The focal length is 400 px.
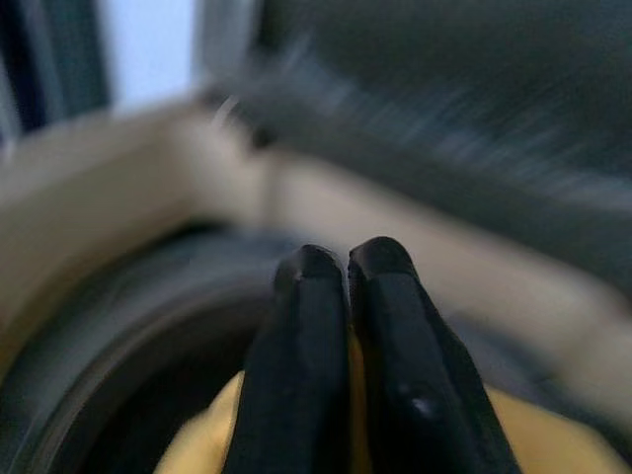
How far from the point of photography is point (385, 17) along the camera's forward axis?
0.846 feet

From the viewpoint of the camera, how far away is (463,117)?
25.9 centimetres

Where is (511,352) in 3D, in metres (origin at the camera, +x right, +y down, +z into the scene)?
(0.150, 0.092, 0.303)

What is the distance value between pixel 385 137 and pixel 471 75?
6.8 cm

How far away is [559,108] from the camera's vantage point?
232mm

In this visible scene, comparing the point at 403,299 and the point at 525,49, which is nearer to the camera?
the point at 403,299

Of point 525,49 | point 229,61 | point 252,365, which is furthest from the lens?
point 229,61

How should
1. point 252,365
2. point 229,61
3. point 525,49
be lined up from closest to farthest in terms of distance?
point 252,365, point 525,49, point 229,61

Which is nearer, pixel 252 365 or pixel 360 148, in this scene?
pixel 252 365

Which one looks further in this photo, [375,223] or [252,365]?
[375,223]

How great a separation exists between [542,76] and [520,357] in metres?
0.199

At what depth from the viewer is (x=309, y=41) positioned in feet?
0.939

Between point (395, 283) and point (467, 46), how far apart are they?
0.225 metres

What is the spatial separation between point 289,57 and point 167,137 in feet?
0.386

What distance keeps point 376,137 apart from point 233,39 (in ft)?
0.443

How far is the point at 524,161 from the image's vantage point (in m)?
0.250

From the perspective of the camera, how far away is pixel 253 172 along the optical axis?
34.4 cm

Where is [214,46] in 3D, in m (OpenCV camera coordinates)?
(-0.078, -0.146, 0.316)

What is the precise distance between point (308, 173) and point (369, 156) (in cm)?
5.3

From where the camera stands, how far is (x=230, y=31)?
30.6cm

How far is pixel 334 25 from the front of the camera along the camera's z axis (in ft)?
0.901

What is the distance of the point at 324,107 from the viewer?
29.8 cm

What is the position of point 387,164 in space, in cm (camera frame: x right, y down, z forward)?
(5.4, -4.9, 29.1)
